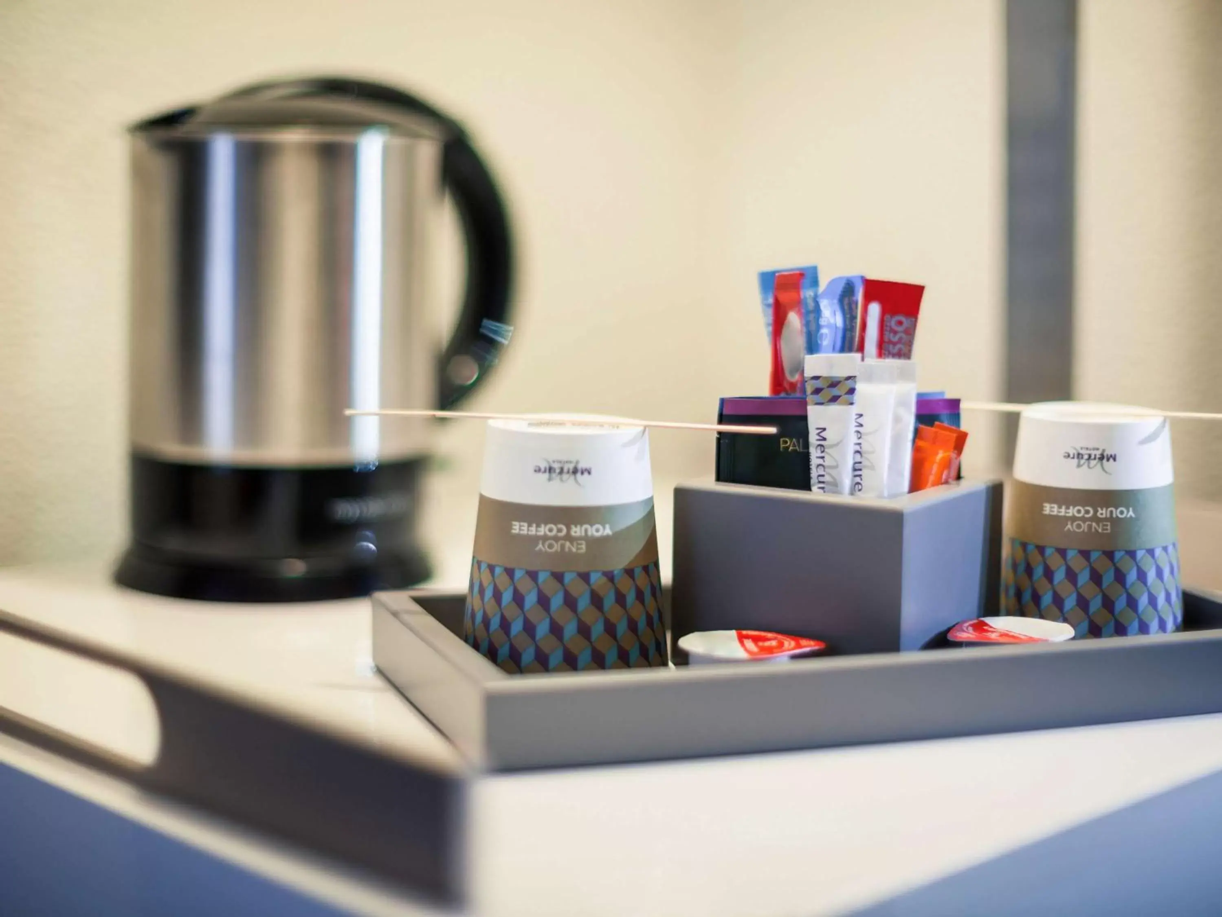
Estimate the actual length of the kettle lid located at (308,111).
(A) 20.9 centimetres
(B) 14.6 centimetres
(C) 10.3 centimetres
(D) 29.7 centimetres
(B)

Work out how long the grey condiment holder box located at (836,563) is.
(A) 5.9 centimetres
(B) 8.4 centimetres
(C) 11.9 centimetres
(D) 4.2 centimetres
(C)

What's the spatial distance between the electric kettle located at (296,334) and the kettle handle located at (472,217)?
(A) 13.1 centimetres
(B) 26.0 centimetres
(A)

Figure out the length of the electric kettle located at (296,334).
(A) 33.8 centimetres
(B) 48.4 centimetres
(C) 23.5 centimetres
(C)

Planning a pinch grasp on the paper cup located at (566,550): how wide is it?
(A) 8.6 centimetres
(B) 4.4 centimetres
(A)

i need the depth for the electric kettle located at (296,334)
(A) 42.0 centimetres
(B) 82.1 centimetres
(B)

